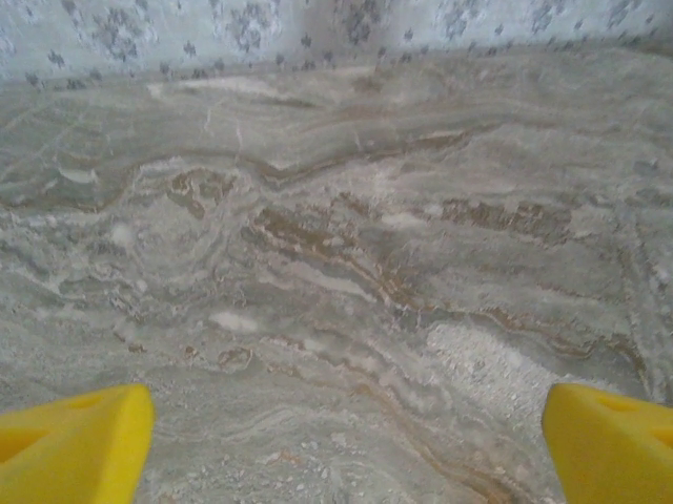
Q: distance between the point at <25, 247> and the point at <355, 423> (metres)?
Answer: 0.263 meters
Is the point at <355, 423> more in the foreground than the point at <32, 116>? Reply YES or NO.
Answer: YES
Report the depth value at the point at <25, 247>. [metres]
Answer: 0.293 meters
Need depth of the point at <544, 249> from the camera. [metres]
Answer: 0.348 meters
I wonder if the point at <95, 101> is further away from the camera than the point at <555, 370>. Reply YES or NO.
Answer: YES
What depth does the camera see the point at <538, 185> at (metres)?
Answer: 0.384 meters
how far apart the point at <95, 101> and the point at <32, 116>
[metres]
Answer: 0.051 meters
